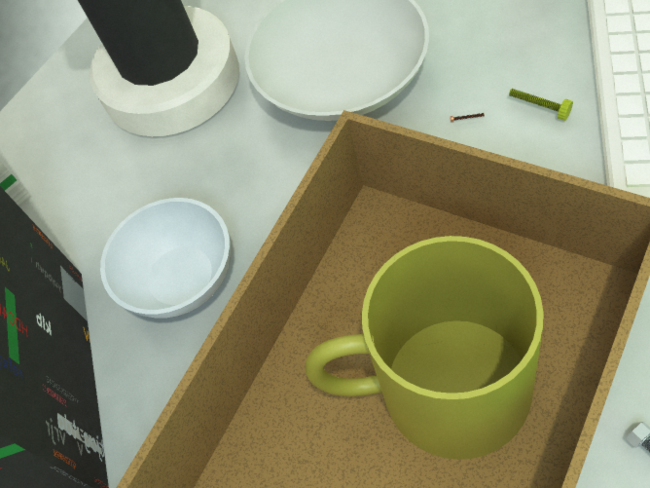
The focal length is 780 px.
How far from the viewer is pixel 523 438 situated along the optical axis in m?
0.434

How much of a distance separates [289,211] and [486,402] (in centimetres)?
16.3

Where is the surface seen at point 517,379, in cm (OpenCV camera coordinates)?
(8.9, 6.2, 35.7)

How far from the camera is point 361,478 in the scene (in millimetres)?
439

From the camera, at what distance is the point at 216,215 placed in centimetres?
51.3

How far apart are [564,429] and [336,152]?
0.691 ft

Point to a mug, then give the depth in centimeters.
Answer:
[446,344], 46.7 centimeters

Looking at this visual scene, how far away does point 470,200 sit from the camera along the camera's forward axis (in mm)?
493

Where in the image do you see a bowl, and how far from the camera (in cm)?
(166, 258), 53.9 cm

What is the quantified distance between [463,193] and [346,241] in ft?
0.279

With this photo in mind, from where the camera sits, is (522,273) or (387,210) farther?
(387,210)

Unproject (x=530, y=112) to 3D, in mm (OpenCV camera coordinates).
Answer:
(147, -94, 553)

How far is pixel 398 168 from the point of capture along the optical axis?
501 mm

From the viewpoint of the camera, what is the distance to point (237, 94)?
0.611 meters

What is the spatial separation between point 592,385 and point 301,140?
0.879 ft

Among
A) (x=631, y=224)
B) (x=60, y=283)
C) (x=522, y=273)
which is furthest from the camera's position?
(x=60, y=283)

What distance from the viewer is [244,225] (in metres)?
0.546

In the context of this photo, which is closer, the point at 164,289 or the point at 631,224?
the point at 631,224

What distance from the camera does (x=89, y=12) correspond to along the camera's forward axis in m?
0.532
